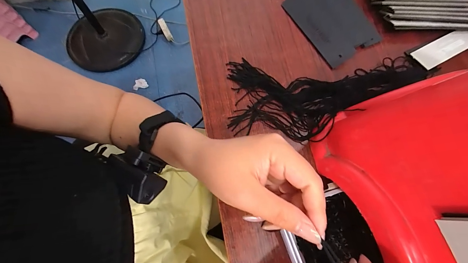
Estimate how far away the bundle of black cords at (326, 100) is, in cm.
27.0
